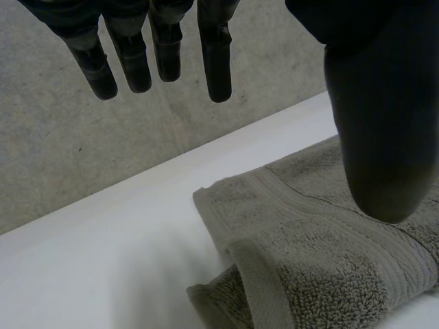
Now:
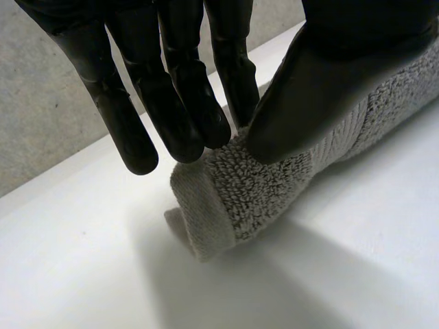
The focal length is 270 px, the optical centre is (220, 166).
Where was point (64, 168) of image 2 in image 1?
[76, 211]
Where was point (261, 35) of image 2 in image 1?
[277, 103]
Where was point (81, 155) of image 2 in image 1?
[94, 199]
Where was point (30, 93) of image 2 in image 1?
[58, 136]
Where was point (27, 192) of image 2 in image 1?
[35, 231]
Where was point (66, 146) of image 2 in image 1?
[81, 188]
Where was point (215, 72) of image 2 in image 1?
[231, 133]
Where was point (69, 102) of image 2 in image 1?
[92, 147]
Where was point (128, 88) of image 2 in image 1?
[148, 140]
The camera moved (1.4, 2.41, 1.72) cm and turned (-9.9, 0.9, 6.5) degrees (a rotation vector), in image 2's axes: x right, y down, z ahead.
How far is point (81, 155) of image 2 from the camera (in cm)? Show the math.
Match in image 1: (94, 199)
Lens distortion: small
Corrected for the turn = (94, 199) rotated by (9.9, -0.9, -6.5) degrees = (92, 167)
Shift in y = 167 - 155 = 12 px
Pixels from centre = 167 - 166 = 1 px
Depth = (focal length * move down - pixels from centre * move ahead) / shift = (270 * 2.41 - 1 * 1.72) / 12 = (650.7 - 1.72) / 12 = 648.98 / 12 = 54.1 cm
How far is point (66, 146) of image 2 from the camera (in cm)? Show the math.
Match in image 1: (81, 188)
Lens distortion: small
Corrected for the turn = (81, 188) rotated by (9.9, -0.9, -6.5) degrees = (77, 157)
Shift in x = 77 - 66 = 11 px
Pixels from centre = 77 - 220 = -143 px
Depth = (focal length * move right - pixels from centre * move ahead) / shift = (270 * 1.4 - (-143) * 1.72) / 11 = (378 - (-245.96)) / 11 = 623.96 / 11 = 56.7 cm
